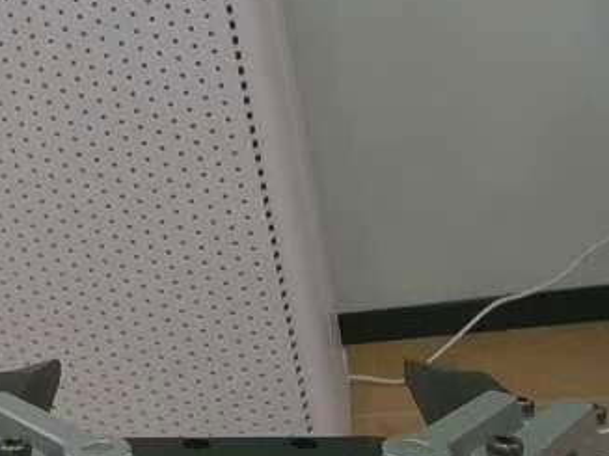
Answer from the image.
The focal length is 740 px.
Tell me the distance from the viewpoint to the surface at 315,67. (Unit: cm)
Depth: 118.3 cm.
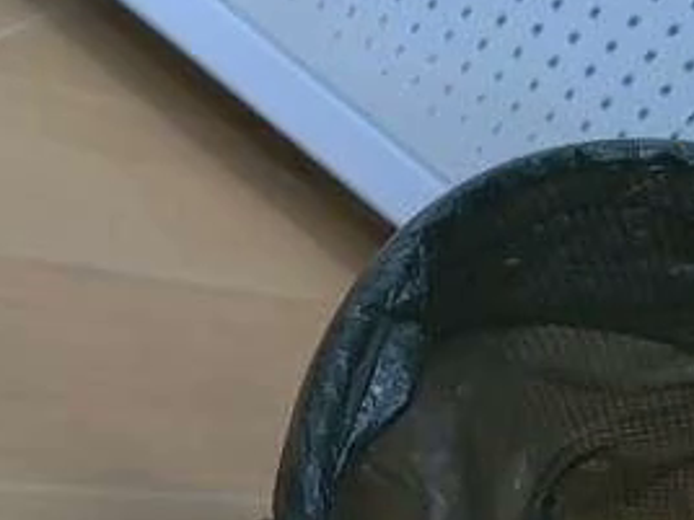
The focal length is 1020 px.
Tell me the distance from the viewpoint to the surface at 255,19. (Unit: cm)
Depth: 59.5 cm.
